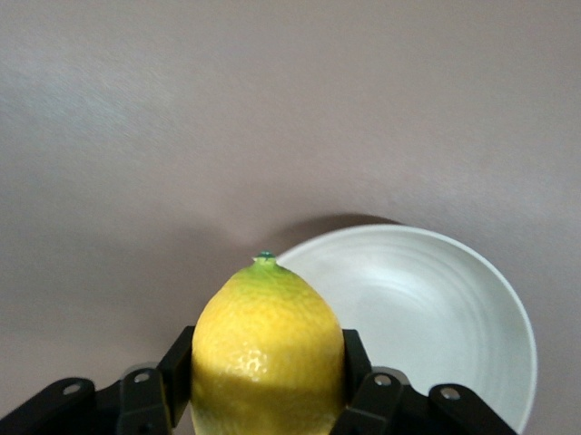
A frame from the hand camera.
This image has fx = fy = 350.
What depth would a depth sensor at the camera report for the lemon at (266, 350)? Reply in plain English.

12 centimetres or so.

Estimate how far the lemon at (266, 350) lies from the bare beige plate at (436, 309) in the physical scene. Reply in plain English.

approx 14 centimetres

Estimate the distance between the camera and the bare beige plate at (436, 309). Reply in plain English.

Depth: 22 centimetres.

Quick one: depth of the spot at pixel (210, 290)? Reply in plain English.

About 21 centimetres.

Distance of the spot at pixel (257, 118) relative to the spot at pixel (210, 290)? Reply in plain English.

Looks like 10 centimetres.

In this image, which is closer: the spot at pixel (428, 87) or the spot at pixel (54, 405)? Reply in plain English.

It's the spot at pixel (54, 405).

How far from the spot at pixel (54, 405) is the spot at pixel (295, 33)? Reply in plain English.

19 centimetres

